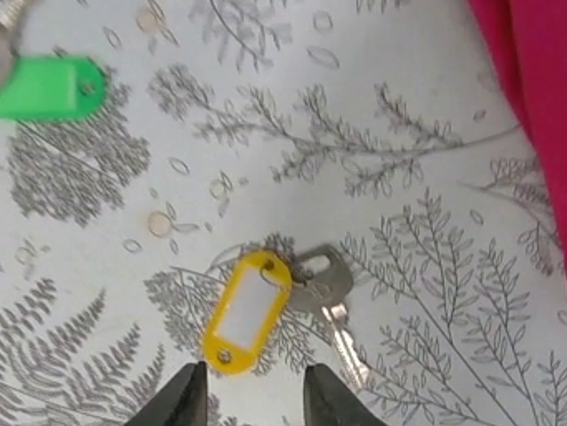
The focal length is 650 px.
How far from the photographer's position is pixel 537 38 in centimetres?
20.0

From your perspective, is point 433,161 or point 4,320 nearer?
point 433,161

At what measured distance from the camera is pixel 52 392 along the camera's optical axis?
25.0cm

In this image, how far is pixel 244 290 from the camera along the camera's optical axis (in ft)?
0.769

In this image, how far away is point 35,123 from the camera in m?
0.244

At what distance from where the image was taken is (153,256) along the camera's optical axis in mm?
241

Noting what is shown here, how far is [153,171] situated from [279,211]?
0.048m

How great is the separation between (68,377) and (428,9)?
7.40 inches

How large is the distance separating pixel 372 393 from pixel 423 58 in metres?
0.118

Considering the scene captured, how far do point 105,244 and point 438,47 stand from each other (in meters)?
0.137

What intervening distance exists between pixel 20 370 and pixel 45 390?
13mm

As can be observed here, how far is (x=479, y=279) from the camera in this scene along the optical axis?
22.6cm

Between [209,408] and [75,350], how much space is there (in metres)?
0.058

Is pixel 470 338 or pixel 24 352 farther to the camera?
pixel 24 352

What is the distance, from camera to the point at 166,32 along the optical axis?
0.773ft

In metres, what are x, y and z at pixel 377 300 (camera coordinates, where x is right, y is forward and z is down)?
(0.033, 0.231, 0.032)

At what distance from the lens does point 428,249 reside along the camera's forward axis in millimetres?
227

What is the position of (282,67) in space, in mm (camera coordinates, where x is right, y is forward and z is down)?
(-1, 231, -49)

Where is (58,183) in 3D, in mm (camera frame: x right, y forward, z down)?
(-85, 244, -11)

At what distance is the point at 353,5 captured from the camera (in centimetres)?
22.7
